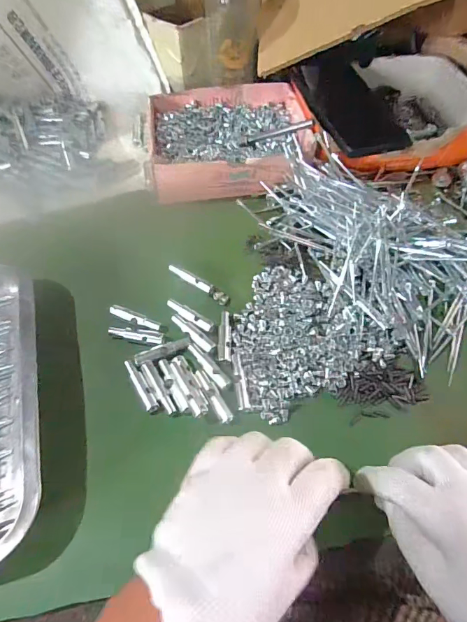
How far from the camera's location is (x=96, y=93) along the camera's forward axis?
1.855 ft

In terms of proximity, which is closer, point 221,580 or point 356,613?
point 221,580

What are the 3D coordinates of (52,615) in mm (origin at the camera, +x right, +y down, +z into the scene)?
(-125, 210, 285)

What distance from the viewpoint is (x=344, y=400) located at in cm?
34.5

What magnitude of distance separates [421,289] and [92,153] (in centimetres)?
41.2

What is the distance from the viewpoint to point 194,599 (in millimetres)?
198

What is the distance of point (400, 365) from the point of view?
1.183 feet

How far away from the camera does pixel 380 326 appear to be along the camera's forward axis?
1.220 feet

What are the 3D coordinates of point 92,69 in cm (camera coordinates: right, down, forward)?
(-18.6, -32.0, 54.6)

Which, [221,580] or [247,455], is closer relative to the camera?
[221,580]

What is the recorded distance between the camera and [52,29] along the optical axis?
19.91 inches

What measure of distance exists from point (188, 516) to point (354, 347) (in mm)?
207

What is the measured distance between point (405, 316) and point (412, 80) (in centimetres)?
32.3

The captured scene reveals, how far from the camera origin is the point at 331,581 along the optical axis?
1.229 feet

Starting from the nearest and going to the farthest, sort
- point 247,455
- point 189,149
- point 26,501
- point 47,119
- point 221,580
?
point 221,580, point 247,455, point 26,501, point 189,149, point 47,119

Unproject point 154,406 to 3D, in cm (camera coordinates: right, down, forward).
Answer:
(-6.5, 7.9, 34.0)

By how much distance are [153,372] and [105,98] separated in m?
0.42

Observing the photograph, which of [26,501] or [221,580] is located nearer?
[221,580]

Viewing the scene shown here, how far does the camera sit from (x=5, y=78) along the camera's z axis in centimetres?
51.3

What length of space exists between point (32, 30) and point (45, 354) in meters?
0.40

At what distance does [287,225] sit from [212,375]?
17.5cm

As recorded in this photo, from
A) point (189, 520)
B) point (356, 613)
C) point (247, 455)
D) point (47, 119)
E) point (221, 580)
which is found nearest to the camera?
point (221, 580)

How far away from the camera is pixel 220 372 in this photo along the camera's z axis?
13.96 inches
